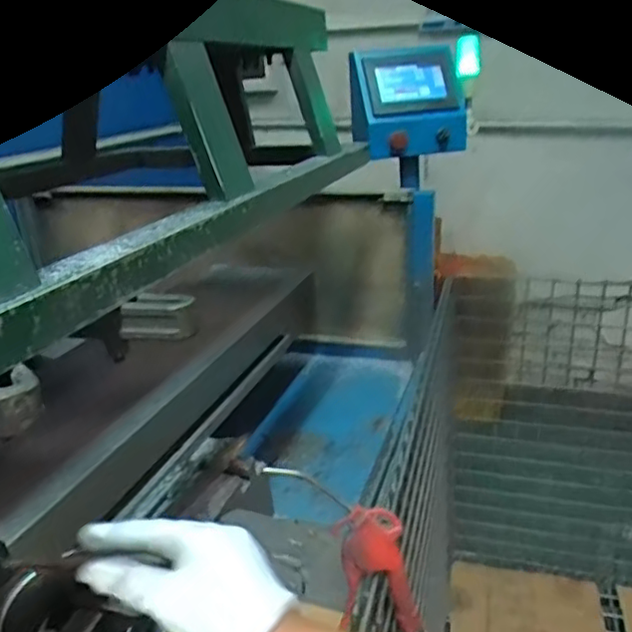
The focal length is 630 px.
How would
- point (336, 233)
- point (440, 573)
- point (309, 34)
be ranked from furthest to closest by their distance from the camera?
1. point (440, 573)
2. point (336, 233)
3. point (309, 34)

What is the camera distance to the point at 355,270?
1.34 m

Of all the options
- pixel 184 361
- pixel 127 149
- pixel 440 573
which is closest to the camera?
pixel 184 361

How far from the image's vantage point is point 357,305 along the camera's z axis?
4.535ft

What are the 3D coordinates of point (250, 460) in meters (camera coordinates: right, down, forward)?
(-0.094, 0.208, 0.902)

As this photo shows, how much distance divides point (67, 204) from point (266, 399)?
2.375 ft

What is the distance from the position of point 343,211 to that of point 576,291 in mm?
483

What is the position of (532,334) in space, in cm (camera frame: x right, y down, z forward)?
(48.9, 4.2, 141.2)

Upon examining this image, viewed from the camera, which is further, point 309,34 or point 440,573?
point 440,573

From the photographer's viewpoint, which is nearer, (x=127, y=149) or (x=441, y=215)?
(x=127, y=149)

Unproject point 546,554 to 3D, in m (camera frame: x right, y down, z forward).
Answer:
(0.603, 0.624, 1.636)

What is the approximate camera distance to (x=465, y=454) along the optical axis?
151.9 centimetres

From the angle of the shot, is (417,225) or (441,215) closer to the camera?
(417,225)

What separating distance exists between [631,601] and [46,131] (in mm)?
1625

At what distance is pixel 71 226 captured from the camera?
156.5cm

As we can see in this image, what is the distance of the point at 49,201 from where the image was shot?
5.087 ft

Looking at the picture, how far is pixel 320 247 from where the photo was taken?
4.374 feet

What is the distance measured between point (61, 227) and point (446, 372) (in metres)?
1.02

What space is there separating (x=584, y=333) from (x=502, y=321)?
165mm

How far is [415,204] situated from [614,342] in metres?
0.53

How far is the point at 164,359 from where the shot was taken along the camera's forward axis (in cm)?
98.9

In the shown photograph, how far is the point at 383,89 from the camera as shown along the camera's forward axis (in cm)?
124.8

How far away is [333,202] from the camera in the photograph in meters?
1.27
